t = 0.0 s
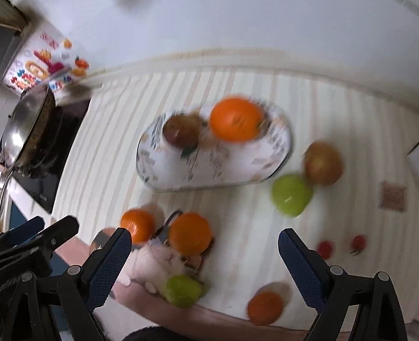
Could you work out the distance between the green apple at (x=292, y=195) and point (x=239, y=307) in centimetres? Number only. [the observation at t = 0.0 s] 19.4
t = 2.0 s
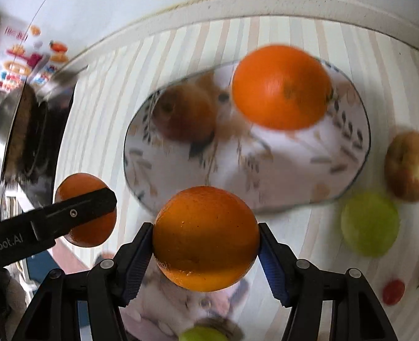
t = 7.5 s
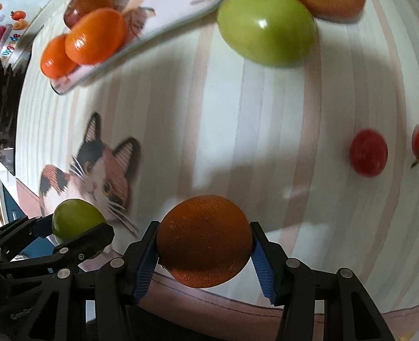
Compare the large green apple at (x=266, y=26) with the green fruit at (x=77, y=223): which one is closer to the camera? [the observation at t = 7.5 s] large green apple
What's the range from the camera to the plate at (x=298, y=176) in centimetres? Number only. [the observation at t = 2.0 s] 16.4
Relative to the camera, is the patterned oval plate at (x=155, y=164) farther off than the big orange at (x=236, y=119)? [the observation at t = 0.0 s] Yes
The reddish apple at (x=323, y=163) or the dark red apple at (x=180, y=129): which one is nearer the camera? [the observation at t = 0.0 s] reddish apple
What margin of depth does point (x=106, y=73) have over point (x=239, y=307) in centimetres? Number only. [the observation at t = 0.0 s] 23.6
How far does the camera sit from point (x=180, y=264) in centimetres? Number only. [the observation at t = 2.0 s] 8.7
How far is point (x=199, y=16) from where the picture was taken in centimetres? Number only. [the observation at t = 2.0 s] 23.6
